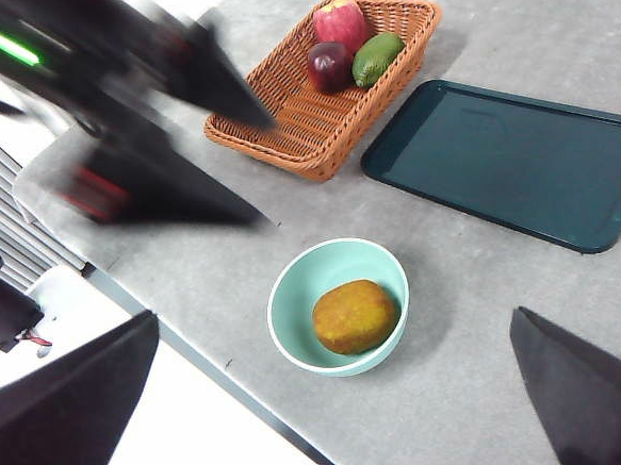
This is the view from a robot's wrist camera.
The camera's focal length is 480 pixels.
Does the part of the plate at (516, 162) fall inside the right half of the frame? yes
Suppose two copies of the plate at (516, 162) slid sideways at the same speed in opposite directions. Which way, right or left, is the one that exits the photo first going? right
